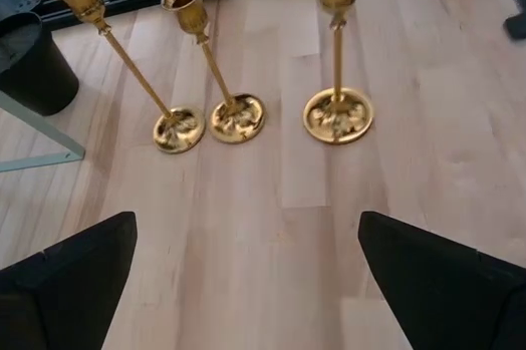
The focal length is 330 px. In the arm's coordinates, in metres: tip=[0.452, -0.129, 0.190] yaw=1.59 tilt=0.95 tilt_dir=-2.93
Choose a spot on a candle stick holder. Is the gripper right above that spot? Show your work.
Candle stick holder: at (180, 128)
Where the gripper would land: (296, 316)
Error right in the image ≈ -0.105 m
Error up in the image ≈ 0.202 m
Image right, in the arm's axes = (cos(yaw), sin(yaw)) = (cos(1.59), sin(1.59)) = (-0.019, 1.000)
Image up, in the arm's axes = (-sin(yaw), cos(yaw)) = (-1.000, -0.019)
Move = error right × image right + error up × image up = -0.105 × (-0.019, 1.000) + 0.202 × (-1.000, -0.019) = (-0.200, -0.109) m
New position = tip + move = (0.452, -0.129) + (-0.200, -0.109) = (0.252, -0.238) m
Length of the move = √((-0.200)² + (-0.109)²) = 0.228 m
Lined up (within 0.02 m)? 0.228 ≥ 0.02, so no
